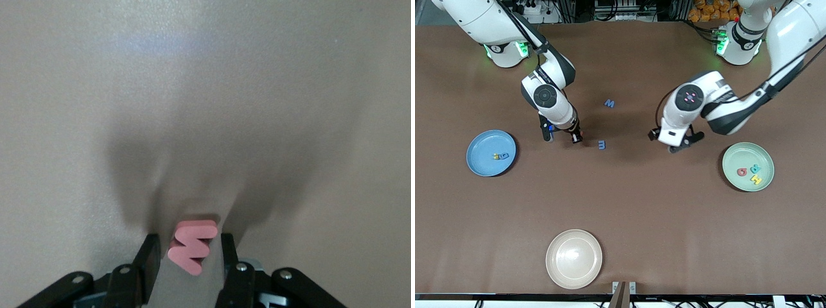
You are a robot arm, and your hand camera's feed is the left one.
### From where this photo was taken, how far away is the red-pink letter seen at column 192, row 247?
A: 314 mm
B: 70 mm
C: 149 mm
C

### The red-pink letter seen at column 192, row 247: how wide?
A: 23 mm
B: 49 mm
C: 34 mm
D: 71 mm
A

